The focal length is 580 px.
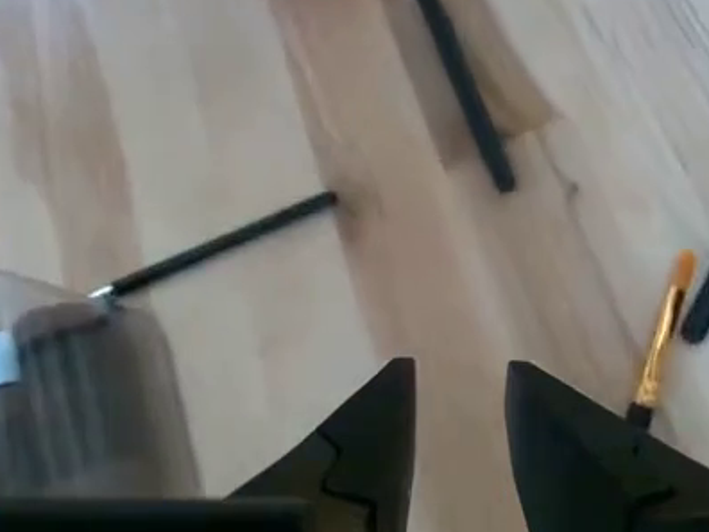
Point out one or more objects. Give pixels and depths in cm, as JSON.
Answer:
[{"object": "orange-tipped brush", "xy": [657, 346], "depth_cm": 15.1}]

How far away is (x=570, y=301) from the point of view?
0.166 meters

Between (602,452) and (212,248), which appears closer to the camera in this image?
(602,452)

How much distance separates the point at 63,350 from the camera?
23.5 cm

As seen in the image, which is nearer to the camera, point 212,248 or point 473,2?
point 473,2

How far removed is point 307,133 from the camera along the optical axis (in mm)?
222

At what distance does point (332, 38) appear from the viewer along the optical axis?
22.5cm

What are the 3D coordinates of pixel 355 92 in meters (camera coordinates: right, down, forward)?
(0.001, -0.063, 0.216)

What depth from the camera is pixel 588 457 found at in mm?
66

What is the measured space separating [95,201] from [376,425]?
0.760 feet

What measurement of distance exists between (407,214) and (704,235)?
0.297 ft

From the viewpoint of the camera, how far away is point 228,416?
216 millimetres

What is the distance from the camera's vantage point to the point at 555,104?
0.179 metres

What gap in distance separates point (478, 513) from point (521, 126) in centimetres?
12.0

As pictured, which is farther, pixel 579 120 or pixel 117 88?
pixel 117 88

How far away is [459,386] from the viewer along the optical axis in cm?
17.8

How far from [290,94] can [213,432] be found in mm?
131

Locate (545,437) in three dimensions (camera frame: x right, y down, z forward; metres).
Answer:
(0.027, 0.024, 0.080)
